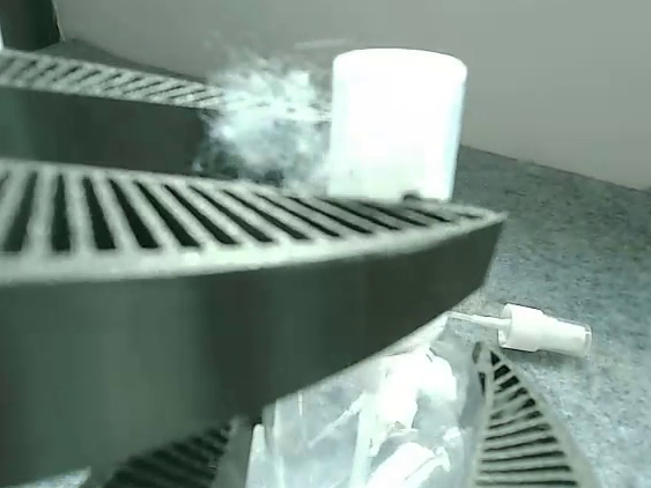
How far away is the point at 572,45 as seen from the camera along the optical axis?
38.3cm

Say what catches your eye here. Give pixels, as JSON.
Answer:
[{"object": "clear bottle", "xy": [349, 468]}]

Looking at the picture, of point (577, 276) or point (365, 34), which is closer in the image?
point (577, 276)

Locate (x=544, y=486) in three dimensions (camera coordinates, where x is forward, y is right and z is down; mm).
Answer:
(79, 33, 37)

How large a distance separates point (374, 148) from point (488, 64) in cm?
39.4

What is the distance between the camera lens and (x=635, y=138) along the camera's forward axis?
15.44 inches

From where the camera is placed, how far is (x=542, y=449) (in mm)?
85

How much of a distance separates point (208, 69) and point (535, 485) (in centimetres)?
56.4

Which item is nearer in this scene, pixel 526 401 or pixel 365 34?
pixel 526 401

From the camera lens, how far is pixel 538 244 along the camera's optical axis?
13.59 inches

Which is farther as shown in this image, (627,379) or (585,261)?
(585,261)

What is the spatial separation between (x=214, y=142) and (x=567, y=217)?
338mm

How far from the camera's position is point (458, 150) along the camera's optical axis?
1.480 feet

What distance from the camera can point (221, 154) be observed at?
0.292 feet

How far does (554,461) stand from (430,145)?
0.06m

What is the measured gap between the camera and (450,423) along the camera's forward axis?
3.83 inches

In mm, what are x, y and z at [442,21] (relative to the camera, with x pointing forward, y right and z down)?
(421, 93, -178)

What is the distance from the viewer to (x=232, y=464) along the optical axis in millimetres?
91
